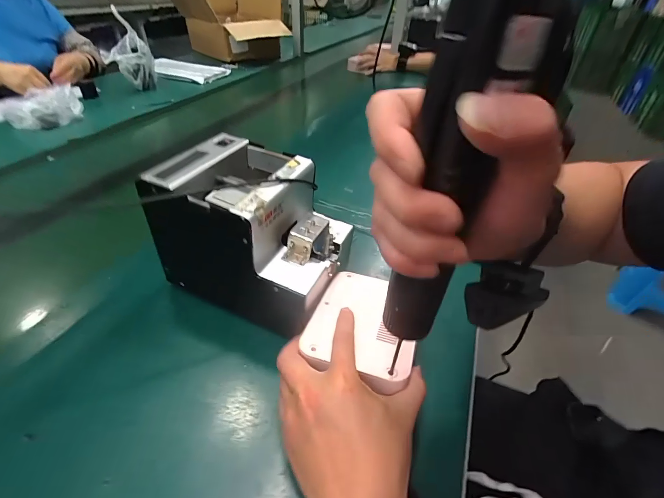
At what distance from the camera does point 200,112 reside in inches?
40.24

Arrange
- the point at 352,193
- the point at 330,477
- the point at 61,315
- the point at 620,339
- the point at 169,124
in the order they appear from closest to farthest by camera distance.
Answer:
1. the point at 330,477
2. the point at 61,315
3. the point at 352,193
4. the point at 169,124
5. the point at 620,339

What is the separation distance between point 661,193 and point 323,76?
1187 millimetres

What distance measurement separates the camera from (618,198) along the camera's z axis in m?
0.293

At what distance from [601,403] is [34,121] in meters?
1.887

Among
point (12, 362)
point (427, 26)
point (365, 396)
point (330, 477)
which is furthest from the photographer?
point (427, 26)

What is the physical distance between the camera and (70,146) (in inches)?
27.44

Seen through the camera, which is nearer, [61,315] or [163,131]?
[61,315]

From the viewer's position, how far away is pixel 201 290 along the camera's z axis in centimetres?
38.9

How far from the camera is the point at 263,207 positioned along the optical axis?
29.1 centimetres

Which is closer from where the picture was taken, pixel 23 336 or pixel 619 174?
pixel 619 174

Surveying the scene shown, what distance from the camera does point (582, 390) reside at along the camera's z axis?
1239 millimetres

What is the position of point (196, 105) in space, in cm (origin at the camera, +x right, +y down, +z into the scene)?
(-40.9, -43.4, 100.6)

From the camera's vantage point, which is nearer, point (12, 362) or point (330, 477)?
point (330, 477)

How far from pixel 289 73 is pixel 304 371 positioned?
4.355ft

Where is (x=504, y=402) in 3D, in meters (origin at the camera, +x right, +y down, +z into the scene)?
(0.239, 0.212, 0.460)

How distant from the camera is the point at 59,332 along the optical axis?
1.413ft

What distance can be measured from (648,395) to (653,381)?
0.054 meters

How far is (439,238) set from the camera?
0.159 meters

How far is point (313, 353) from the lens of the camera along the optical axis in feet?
0.930

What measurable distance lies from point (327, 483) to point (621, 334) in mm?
1505

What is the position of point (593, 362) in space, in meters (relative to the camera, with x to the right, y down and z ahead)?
(0.987, 0.427, 1.259)

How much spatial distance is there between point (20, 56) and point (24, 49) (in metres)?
0.029
